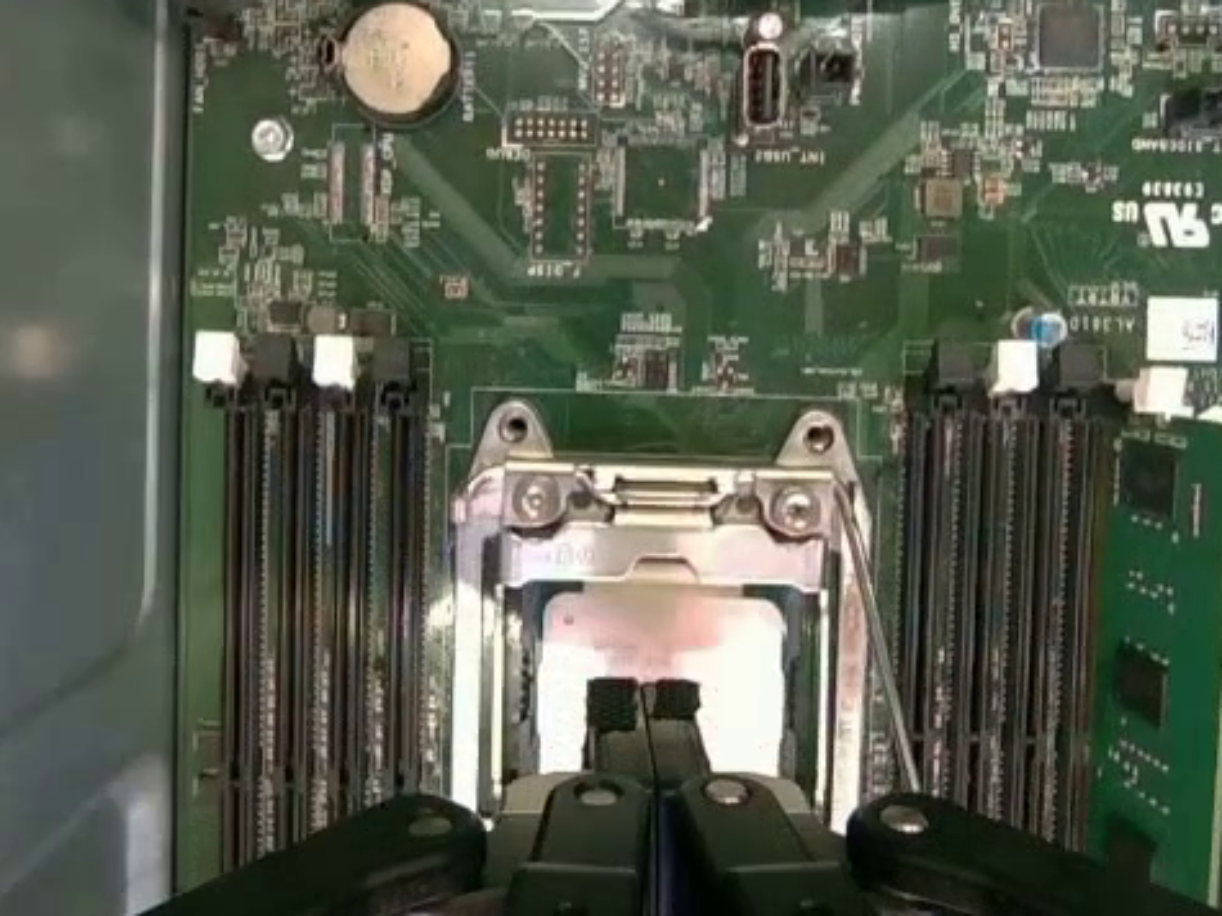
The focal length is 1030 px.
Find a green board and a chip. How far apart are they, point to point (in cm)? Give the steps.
Green board: pixel (585, 245), depth ≈ 18.8 cm
Chip: pixel (1071, 21), depth ≈ 18.5 cm
Difference across the image ≈ 9.8 cm
Depth difference = 18.8 − 18.5 = 0.3 cm
Distance = √(difference across the image² + depth difference²) = √(9.8² + 0.3²) = 9.8 cm
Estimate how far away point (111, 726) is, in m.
0.172
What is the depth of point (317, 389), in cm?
18.1
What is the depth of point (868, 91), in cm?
18.7
